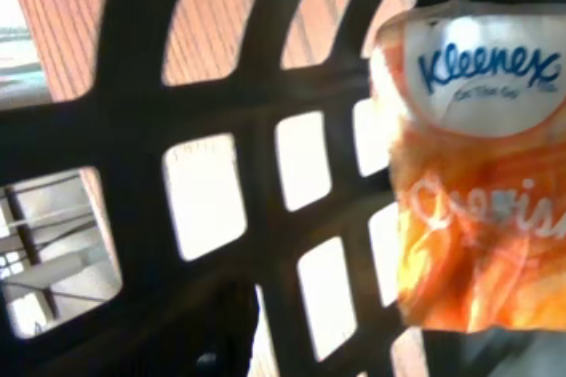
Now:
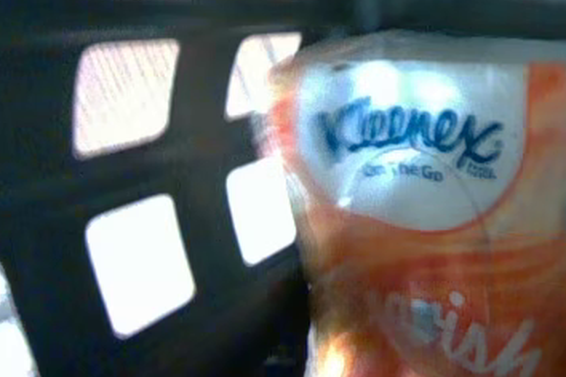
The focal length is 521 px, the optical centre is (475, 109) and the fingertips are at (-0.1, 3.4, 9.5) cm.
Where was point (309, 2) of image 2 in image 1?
out of view
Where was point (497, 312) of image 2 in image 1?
[560, 188]
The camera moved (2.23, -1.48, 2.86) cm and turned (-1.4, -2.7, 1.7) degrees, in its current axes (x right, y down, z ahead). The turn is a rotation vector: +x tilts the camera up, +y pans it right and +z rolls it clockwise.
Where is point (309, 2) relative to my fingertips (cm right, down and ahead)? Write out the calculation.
In image 1: out of view, so can't triangulate
Estimated depth ≈ 8.8 cm
Right of the camera = (x - centre x) * depth / focal length = (309 - 475) * 8.8 / 521 = -2.8 cm
Down from the camera = (y - centre y) * depth / focal length = (2 - 109) * 8.8 / 521 = -1.8 cm
From the fingertips = (right, down, depth) - fingertips = (-2.8, -1.8, 8.8) - (-0.1, 3.4, 9.5) = (-2.7, -5.2, -0.7) cm
Between the fingers? no
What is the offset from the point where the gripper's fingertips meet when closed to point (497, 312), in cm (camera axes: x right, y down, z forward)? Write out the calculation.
In image 1: (560, 188)
Lens distortion: small
Corrected for the turn = (560, 188) rotated by (1.4, 2.7, -1.7) degrees = (587, 173)
Parallax in y = 173 - 312 = -139 px
Pixels from centre = 173 - 109 = 64 px
Depth = (focal length * move down - pixels from centre * move ahead) / parallax = (521 * (-1.48) - 64 * 2.86) / (-139) = (-771.08 - 183.04) / (-139) = -954.12 / (-139) = 6.9 cm
Right of the camera = (x - centre x) * depth / focal length = (497 - 475) * 6.9 / 521 = 0.3 cm
Down from the camera = (y - centre y) * depth / focal length = (312 - 109) * 6.9 / 521 = 2.7 cm
From the fingertips = (right, down, depth) - fingertips = (0.3, 2.7, 6.9) - (-0.1, 3.4, 9.5) = (0.4, -0.7, -2.6) cm
Between the fingers? maybe
